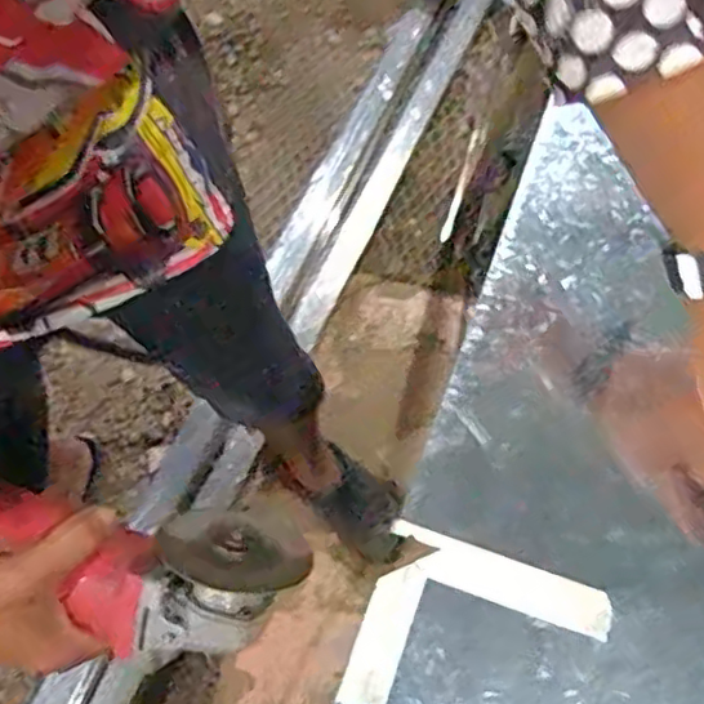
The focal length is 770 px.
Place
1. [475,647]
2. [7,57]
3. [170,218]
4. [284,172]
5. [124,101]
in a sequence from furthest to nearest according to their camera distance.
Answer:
[284,172], [170,218], [124,101], [475,647], [7,57]

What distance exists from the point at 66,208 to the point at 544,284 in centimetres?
32.3

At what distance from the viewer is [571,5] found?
0.33 metres

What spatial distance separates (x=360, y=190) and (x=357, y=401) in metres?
0.45

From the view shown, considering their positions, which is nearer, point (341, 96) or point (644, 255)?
point (644, 255)

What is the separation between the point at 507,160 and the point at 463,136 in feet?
0.34

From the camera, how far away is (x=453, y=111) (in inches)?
62.14

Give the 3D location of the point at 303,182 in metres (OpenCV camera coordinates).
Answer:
(-0.095, -0.331, 1.522)

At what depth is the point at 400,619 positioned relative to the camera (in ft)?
1.34

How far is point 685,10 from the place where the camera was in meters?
0.32

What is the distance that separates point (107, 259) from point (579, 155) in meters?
0.35

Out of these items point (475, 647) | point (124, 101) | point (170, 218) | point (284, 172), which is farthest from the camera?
point (284, 172)

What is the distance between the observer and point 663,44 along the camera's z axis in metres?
0.32

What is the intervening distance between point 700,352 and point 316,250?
108.4cm

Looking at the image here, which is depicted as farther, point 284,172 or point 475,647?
point 284,172

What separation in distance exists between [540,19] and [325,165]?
3.968 feet

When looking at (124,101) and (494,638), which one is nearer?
(494,638)

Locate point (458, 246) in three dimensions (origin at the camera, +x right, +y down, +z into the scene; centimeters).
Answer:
(20.7, -20.4, 151.8)

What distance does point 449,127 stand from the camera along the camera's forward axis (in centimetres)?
158.0

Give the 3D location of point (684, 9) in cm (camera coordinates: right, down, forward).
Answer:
(13.3, -13.7, 31.8)

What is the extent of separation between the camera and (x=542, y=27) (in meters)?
0.35

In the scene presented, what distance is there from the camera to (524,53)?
157.2 centimetres

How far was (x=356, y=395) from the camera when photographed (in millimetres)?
1338
